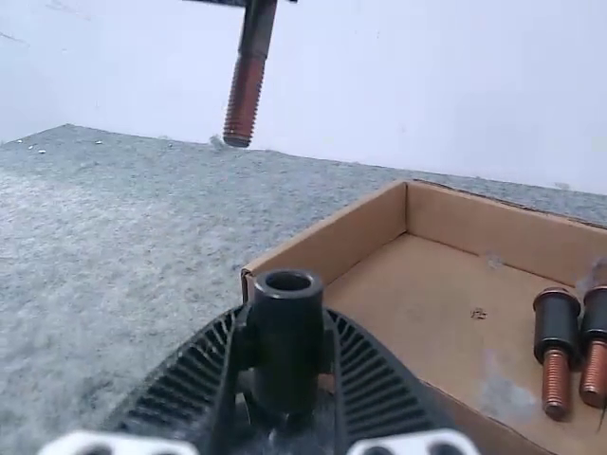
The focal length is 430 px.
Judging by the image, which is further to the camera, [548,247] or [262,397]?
[548,247]

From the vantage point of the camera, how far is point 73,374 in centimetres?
20.8

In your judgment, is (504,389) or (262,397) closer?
(262,397)

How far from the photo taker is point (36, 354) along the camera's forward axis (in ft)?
0.723

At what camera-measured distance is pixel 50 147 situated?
536mm

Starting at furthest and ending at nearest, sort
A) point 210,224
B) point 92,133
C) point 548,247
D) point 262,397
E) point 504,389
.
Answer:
point 92,133 > point 210,224 > point 548,247 > point 504,389 > point 262,397

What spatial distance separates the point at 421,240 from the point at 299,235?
0.109m

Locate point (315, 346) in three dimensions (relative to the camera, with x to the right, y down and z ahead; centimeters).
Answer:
(0.1, 3.2, 11.7)

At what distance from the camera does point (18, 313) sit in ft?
0.819

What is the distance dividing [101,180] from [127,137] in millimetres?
152

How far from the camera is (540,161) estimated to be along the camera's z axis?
1.241ft

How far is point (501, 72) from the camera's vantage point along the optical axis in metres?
0.364

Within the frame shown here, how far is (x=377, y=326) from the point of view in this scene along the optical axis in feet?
0.746

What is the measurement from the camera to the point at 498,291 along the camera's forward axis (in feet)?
0.814

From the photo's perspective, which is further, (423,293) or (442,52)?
(442,52)

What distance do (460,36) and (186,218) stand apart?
10.93 inches

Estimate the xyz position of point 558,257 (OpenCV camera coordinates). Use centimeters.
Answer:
(13.9, 1.6, 24.3)

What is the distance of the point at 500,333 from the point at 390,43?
284mm

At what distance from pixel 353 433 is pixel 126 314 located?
20.3cm

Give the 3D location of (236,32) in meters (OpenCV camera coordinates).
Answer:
(-0.080, -0.206, 0.452)

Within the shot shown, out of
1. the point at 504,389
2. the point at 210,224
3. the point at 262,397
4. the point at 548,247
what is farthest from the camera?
the point at 210,224

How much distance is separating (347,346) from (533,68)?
34.1cm

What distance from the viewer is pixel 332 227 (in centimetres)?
24.5
